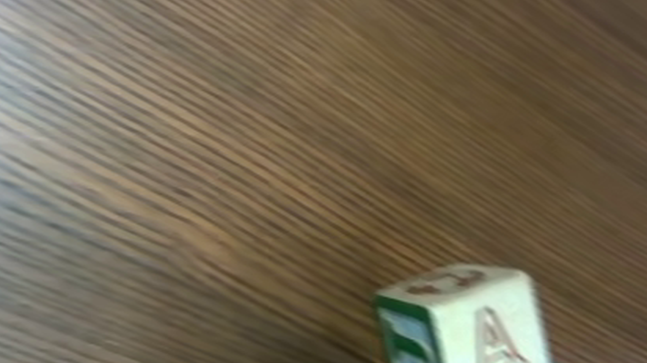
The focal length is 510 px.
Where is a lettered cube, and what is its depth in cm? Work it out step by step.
Position in the image: (465, 344)
Endpoints: (389, 360), (541, 321)
Size in pixels = √((541 − 389)² + (360 − 321)²) = 157 px
Physical size ≈ 4.1 cm
Distance = focal length × physical size ÷ size in pixels = 510 × 4.1 ÷ 157 = 13.3 cm
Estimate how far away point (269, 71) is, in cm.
14.2
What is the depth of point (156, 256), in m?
0.13
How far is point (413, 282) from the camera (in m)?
0.15
